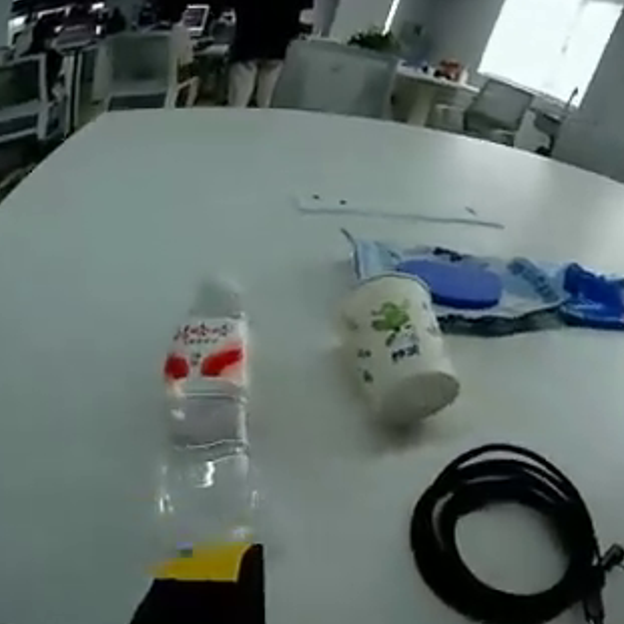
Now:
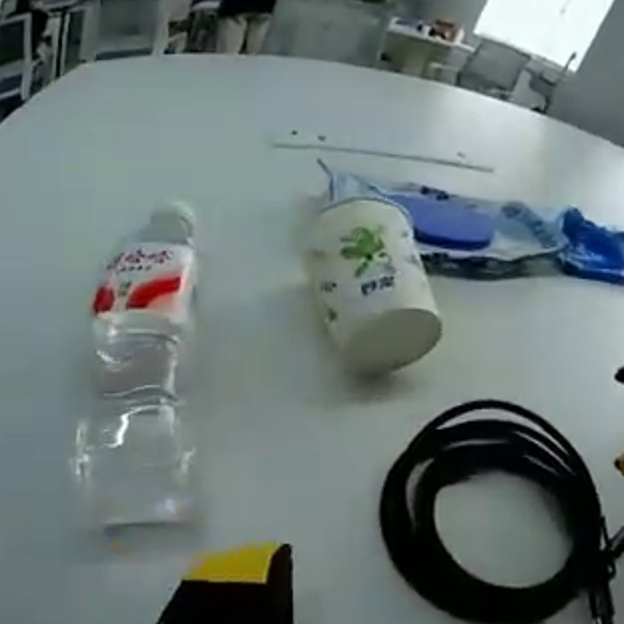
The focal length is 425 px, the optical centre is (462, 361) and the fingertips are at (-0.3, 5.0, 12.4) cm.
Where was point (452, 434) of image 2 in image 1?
[469, 472]
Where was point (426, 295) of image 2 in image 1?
[445, 360]
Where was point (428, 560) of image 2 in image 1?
[450, 574]
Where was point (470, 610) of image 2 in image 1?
[485, 615]
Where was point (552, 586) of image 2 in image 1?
[553, 594]
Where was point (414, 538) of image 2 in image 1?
[440, 556]
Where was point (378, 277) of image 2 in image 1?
[405, 346]
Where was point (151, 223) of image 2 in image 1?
[202, 295]
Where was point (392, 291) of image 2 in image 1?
[417, 358]
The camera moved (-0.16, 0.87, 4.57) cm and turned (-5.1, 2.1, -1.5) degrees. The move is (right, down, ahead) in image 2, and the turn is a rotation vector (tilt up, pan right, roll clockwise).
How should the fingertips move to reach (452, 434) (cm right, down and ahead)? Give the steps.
Match in image 1: (469, 472)
Lens distortion: small
Without the rotation = (469, 472) rotated by (5.1, -2.1, 1.5) degrees = (451, 432)
Parallax in y = 432 - 434 = -2 px, too small to triangulate
Estimated depth ≈ 20.8 cm
Right of the camera = (x - centre x) · depth / focal length = (452 - 462) · 20.8 / 425 = -0.5 cm
Down from the camera = (y - centre y) · depth / focal length = (434 - 361) · 20.8 / 425 = 3.6 cm
Offset = (right, down, depth) - fingertips = (-0.5, 3.6, 20.8) - (-0.3, 5.0, 12.4) = (-0.2, -1.4, 8.4) cm
Between the fingers? no
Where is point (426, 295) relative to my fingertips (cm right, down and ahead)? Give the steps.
Match in image 1: (445, 360)
Lens distortion: small
Without the rotation = (445, 360) rotated by (5.1, -2.1, 1.5) degrees = (430, 321)
Parallax in y = 321 - 295 = 26 px
Pixels from centre = 321 - 361 = -40 px
Depth = (focal length · move down - pixels from centre · move ahead) / parallax = (425 · 0.87 - (-40) · 4.57) / 26 = (369.75 - (-182.8)) / 26 = 552.55 / 26 = 21.3 cm
Right of the camera = (x - centre x) · depth / focal length = (426 - 462) · 21.3 / 425 = -1.8 cm
Down from the camera = (y - centre y) · depth / focal length = (295 - 361) · 21.3 / 425 = -3.3 cm
Offset = (right, down, depth) - fingertips = (-1.8, -3.3, 21.3) - (-0.3, 5.0, 12.4) = (-1.5, -8.3, 8.9) cm
Between the fingers? no
